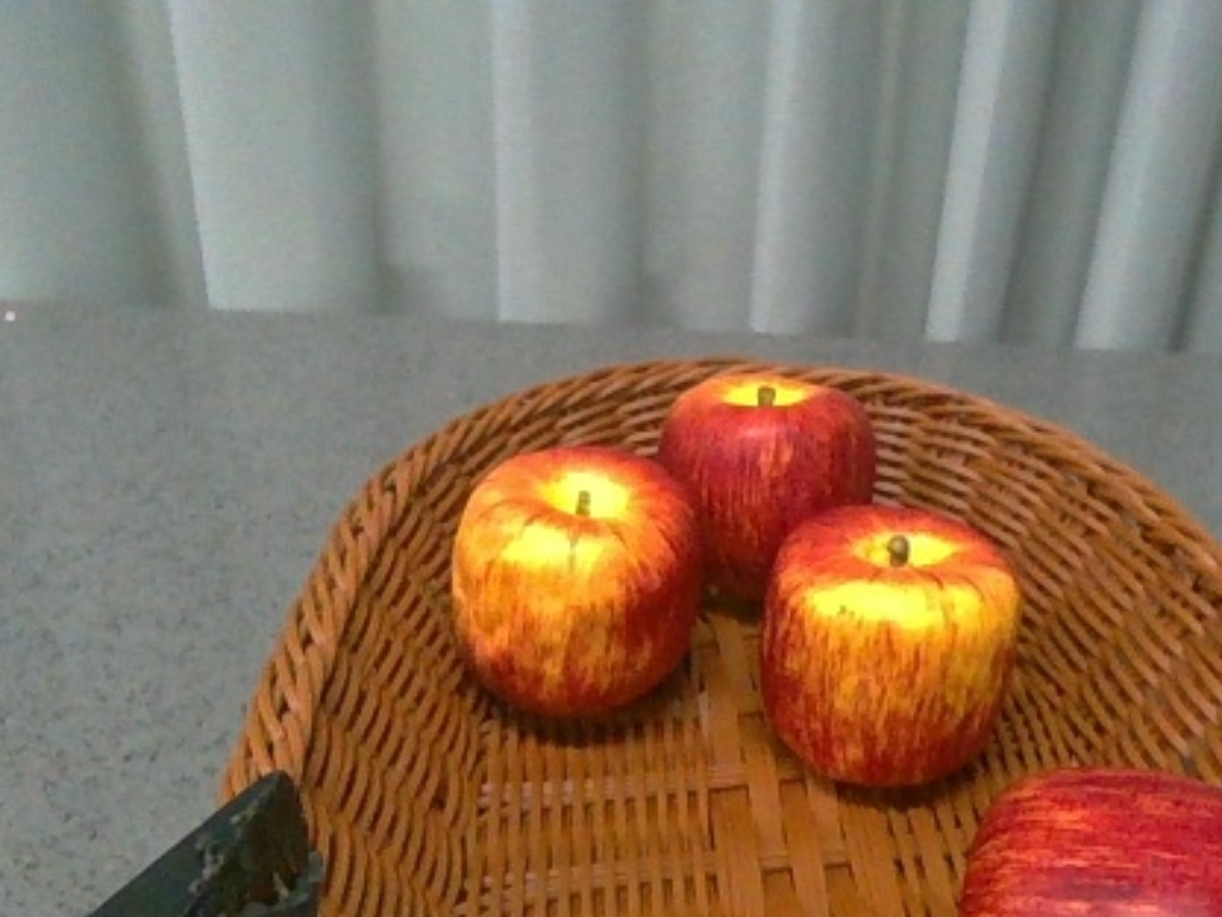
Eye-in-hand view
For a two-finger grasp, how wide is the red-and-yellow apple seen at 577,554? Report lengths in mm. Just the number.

64

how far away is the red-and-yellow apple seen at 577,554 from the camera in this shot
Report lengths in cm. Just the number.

29.2

